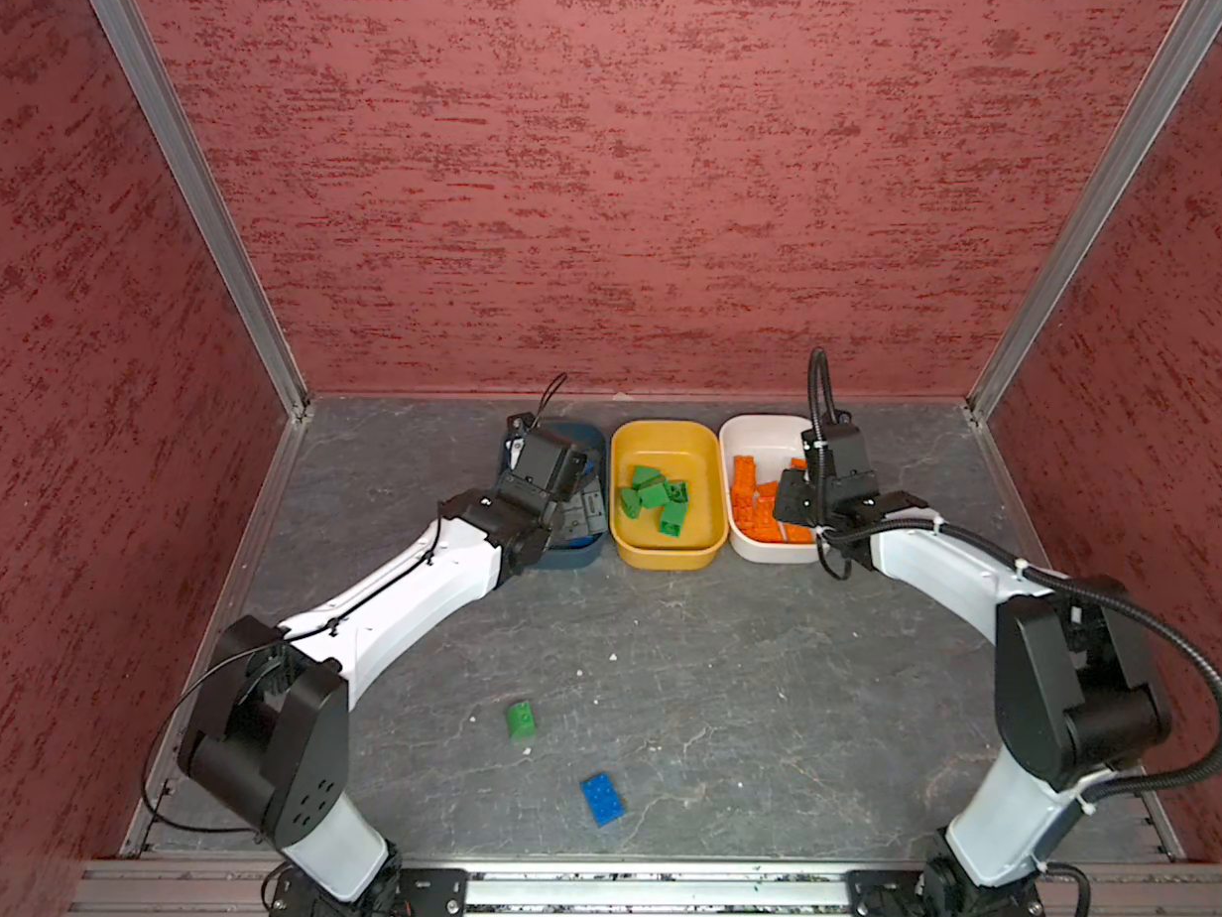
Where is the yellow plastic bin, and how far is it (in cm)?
(687, 453), 113.7 cm
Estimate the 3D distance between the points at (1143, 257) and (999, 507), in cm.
39.2
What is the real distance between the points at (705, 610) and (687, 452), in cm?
26.5
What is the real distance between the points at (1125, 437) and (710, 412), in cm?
57.9
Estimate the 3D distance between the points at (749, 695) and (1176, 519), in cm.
55.1
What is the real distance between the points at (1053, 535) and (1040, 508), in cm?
4.9
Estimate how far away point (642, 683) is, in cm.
92.1
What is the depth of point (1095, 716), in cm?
48.8
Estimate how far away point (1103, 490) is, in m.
0.979
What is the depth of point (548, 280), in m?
1.080
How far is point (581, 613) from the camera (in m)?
0.989
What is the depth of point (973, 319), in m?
1.138
